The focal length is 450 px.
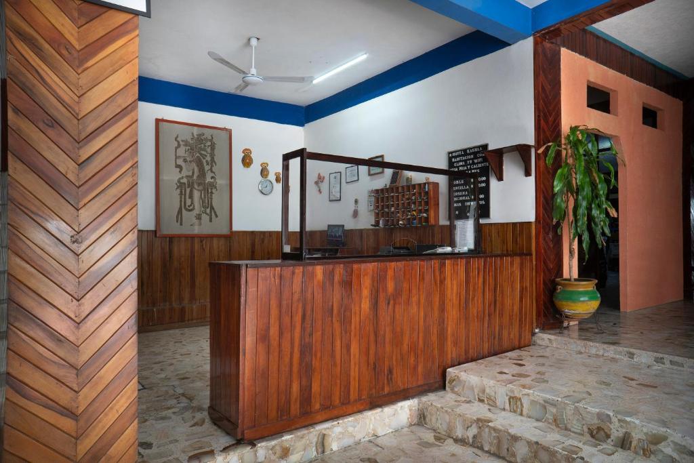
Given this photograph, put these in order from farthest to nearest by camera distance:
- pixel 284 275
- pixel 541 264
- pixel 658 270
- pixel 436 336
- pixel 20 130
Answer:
pixel 658 270
pixel 541 264
pixel 436 336
pixel 284 275
pixel 20 130

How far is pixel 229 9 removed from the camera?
4402mm

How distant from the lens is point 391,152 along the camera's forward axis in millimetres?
5965

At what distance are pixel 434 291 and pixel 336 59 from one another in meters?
3.56

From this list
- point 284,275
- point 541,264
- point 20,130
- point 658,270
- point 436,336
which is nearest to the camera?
point 20,130

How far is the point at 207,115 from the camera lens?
655cm

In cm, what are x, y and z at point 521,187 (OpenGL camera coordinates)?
(175, 44, -448)

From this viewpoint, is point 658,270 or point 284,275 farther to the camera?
point 658,270

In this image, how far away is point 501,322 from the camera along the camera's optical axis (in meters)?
4.02

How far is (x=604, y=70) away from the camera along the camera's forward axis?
5004 mm

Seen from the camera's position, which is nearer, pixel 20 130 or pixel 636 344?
pixel 20 130

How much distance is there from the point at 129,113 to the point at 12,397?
1375mm

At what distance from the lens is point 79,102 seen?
2045 mm

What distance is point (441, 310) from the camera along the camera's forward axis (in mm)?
3518

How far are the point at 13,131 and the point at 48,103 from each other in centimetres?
19

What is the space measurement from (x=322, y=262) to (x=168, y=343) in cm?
313

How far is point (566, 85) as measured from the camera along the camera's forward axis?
4480 millimetres

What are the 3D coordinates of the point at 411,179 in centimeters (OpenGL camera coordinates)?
(60, 48, -415)

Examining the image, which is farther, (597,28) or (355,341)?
(597,28)

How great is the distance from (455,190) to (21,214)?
3600mm

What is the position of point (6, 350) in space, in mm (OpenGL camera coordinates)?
(-1478, -518, -1934)

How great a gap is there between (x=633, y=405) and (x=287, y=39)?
15.4ft

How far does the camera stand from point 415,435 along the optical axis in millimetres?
3082
